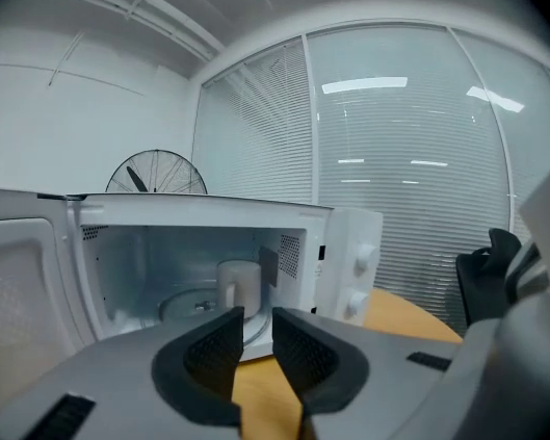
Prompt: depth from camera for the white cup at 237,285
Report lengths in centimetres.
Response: In this image, the depth of the white cup at 237,285 is roughly 23.0 centimetres.

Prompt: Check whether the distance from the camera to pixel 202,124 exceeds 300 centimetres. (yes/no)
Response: no

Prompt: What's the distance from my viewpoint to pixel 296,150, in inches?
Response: The estimated depth of pixel 296,150 from the camera is 33.8 inches.

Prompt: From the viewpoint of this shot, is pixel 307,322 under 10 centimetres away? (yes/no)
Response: yes

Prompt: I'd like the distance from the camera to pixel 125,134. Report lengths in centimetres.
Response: The estimated depth of pixel 125,134 from the camera is 86.3 centimetres.

